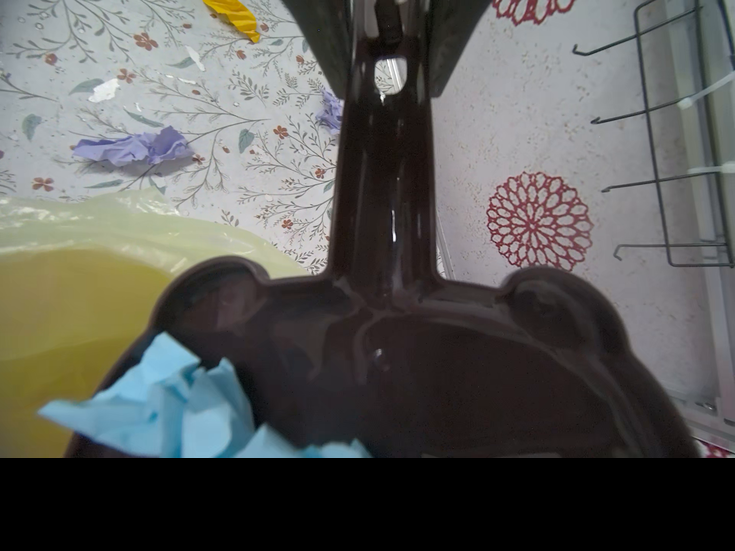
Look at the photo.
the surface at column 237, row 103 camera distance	34.8cm.
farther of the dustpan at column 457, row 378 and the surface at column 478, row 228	The surface at column 478, row 228.
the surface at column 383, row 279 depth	7.3cm.
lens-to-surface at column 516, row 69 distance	38.7cm.
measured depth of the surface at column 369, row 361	6.6cm.
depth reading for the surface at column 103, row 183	27.3cm.
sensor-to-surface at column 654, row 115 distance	27.1cm.
